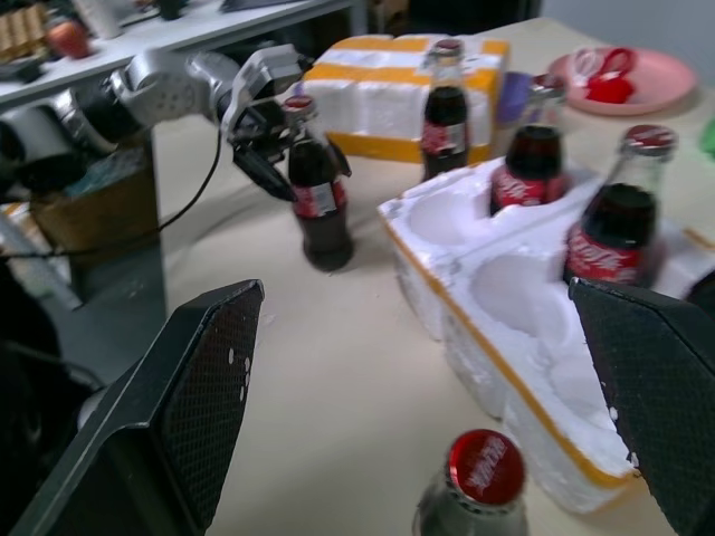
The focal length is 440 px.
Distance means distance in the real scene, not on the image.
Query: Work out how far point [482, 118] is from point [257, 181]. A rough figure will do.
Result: ~28 cm
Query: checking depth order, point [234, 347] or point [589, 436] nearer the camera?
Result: point [234, 347]
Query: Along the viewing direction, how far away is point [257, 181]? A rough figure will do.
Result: ~40 cm
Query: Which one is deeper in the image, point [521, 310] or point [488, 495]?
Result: point [521, 310]
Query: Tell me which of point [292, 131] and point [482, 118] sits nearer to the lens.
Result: point [292, 131]
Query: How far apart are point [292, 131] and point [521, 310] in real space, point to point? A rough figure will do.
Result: ~23 cm
